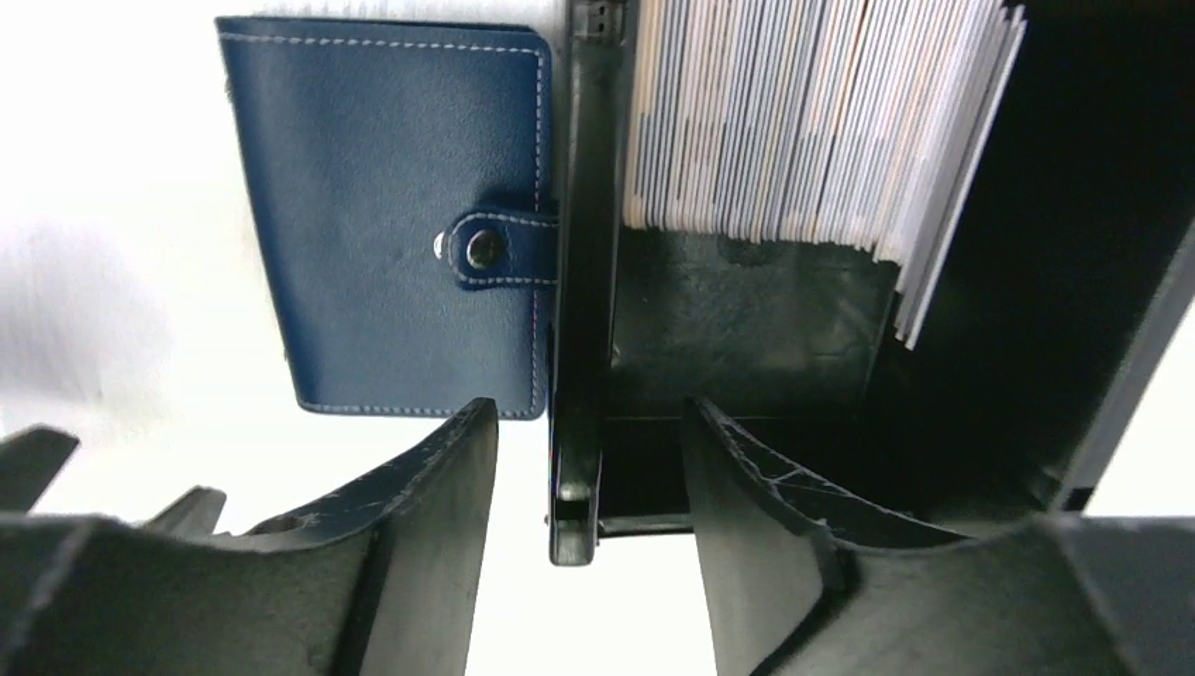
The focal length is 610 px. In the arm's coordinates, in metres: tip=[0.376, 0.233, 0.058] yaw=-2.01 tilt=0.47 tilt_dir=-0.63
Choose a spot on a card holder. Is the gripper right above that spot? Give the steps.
Card holder: at (392, 111)
Spot straight below the gripper: (587, 408)
Offset right in the picture ~ -0.044 m
Offset up in the picture ~ 0.067 m
Picture right, in the arm's axes = (cos(yaw), sin(yaw)) = (cos(-2.01), sin(-2.01)) = (-0.425, -0.905)
Picture up, in the arm's axes = (-sin(yaw), cos(yaw)) = (0.905, -0.425)
Move = offset right * picture right + offset up * picture up = -0.044 * (-0.425, -0.905) + 0.067 * (0.905, -0.425) = (0.079, 0.011) m
Target = tip + move = (0.376, 0.233) + (0.079, 0.011) = (0.455, 0.244) m
Distance to move = sqrt(0.079**2 + 0.011**2) = 0.080 m
Lined up (within 0.02 m)? 0.080 >= 0.02, so no
